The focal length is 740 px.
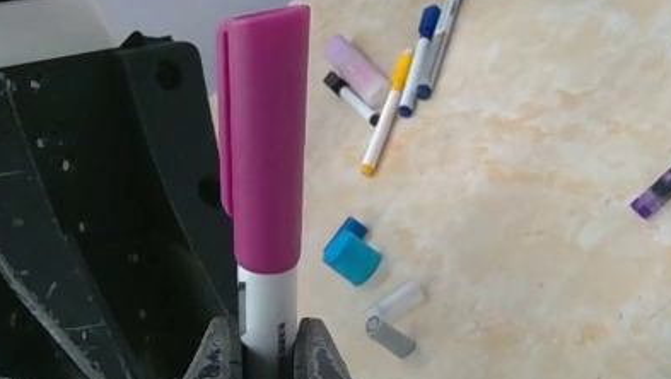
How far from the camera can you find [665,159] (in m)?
0.373

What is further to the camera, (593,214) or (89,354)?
(593,214)

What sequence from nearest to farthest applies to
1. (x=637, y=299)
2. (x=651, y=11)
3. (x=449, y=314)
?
(x=637, y=299), (x=449, y=314), (x=651, y=11)

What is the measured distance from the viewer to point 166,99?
0.191m

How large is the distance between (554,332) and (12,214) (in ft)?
0.889

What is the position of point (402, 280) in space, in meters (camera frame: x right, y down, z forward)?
(0.040, 0.056, 0.455)

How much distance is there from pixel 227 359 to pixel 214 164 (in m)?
0.085

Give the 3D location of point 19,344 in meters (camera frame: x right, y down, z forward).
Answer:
(-0.083, 0.040, 0.187)

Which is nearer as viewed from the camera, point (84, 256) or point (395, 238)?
point (84, 256)

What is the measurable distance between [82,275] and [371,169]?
1.253ft

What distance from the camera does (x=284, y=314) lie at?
0.401 feet

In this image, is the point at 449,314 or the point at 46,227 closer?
the point at 46,227

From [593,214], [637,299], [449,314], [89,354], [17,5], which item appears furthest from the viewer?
[449,314]

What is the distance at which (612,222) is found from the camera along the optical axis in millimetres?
374

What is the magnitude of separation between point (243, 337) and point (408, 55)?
0.474m

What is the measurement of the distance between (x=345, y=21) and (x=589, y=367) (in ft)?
1.501

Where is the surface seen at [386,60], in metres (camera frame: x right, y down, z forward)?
(0.041, -0.105, 0.615)

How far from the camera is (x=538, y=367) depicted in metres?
0.354

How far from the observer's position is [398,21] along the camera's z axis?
2.101ft

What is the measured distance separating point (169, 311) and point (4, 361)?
5.3 centimetres

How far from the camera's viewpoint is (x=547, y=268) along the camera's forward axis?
0.384 meters

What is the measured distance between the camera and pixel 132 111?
0.612 feet

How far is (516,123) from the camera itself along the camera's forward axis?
1.525 ft
